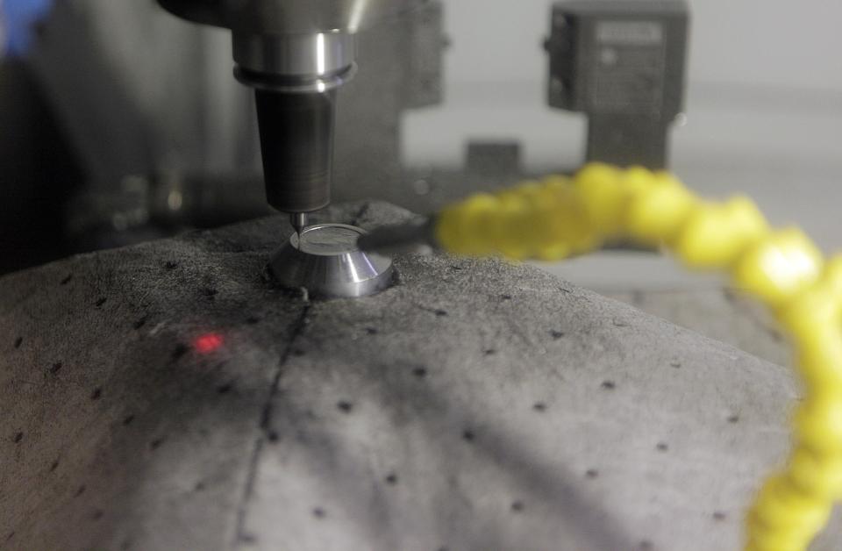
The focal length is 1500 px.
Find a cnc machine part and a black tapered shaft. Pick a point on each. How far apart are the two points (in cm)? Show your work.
Cnc machine part: at (330, 263), depth: about 62.2 cm
Black tapered shaft: at (296, 147), depth: about 60.7 cm
Difference across the image: about 4.8 cm
Depth difference = 62.2 - 60.7 = 1.5 cm
Distance = sqrt(difference across the image^2 + depth difference^2) = sqrt(4.8^2 + 1.5^2) = 5.0 cm
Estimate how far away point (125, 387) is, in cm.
59.3
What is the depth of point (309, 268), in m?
0.625
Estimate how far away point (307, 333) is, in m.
0.598
